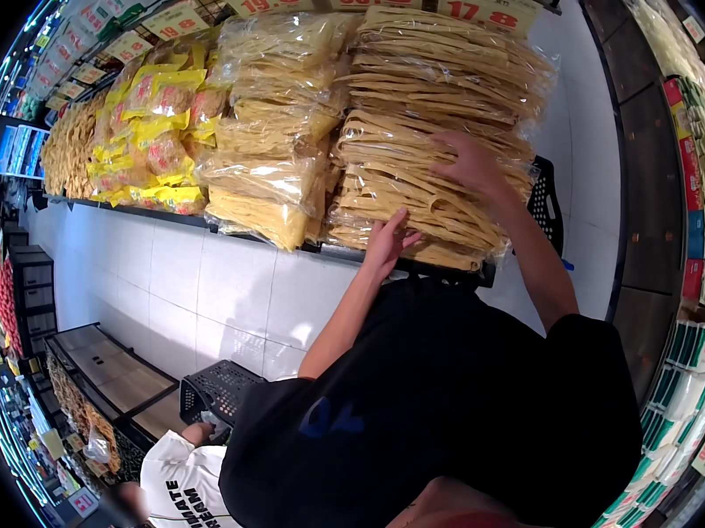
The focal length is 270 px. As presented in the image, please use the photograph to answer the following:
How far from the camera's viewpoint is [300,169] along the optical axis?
51.8 cm

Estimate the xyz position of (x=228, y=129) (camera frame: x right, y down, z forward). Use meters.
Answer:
(-0.312, -0.336, 0.567)

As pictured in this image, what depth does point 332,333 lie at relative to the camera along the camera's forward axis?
1.550 ft

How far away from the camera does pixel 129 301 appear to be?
203.2 cm

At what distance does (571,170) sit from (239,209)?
1.927 meters

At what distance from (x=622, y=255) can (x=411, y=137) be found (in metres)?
1.860

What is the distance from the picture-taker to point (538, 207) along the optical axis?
3.302 feet

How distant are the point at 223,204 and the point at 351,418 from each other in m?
0.577

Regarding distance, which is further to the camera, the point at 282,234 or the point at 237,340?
the point at 237,340

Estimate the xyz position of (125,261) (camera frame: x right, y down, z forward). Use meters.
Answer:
(-2.302, -0.031, 2.021)

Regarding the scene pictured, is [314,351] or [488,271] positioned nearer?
[314,351]

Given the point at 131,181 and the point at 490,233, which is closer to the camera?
the point at 490,233

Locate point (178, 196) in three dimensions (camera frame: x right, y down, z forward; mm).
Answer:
(-511, -198, 659)

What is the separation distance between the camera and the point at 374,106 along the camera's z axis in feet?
1.689

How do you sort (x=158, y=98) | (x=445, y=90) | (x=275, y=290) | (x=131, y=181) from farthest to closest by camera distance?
(x=275, y=290) > (x=131, y=181) > (x=158, y=98) > (x=445, y=90)

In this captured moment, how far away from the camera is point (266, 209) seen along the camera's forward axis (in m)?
0.577

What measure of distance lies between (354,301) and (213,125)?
0.587 metres

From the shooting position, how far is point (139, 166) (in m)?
0.620

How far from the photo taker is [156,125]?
0.526 metres

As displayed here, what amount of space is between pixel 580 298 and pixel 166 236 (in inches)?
120.23

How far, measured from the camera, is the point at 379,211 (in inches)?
20.77

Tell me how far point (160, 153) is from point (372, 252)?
2.141ft

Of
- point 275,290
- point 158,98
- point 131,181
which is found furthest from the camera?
point 275,290
